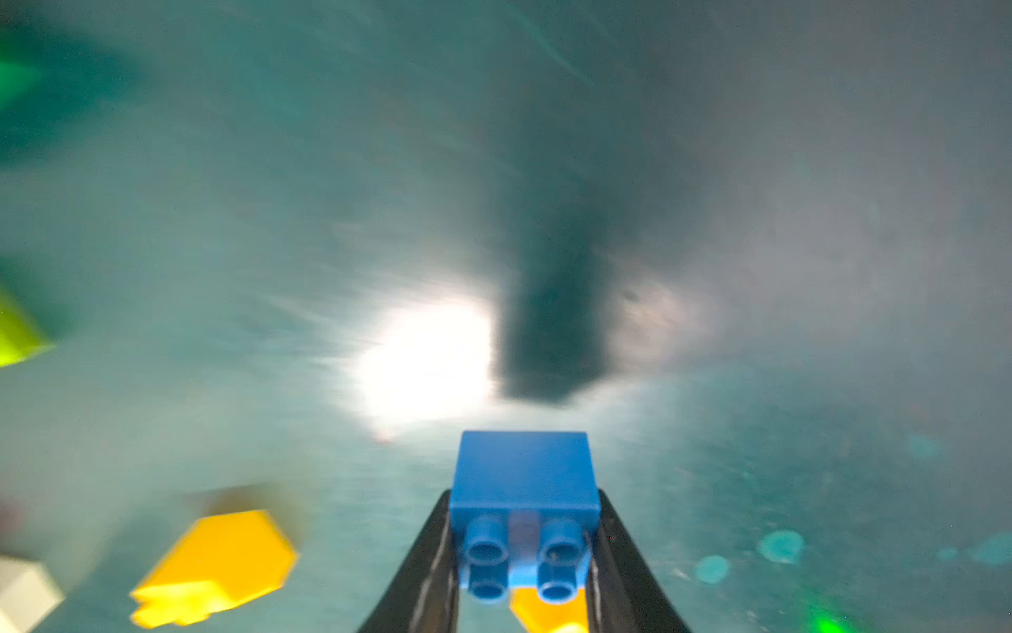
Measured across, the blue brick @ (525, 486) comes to 3.0cm.
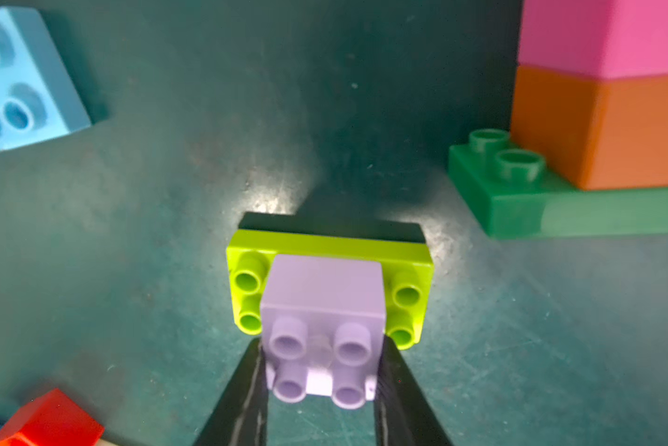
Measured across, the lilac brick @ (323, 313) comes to 3.1cm.
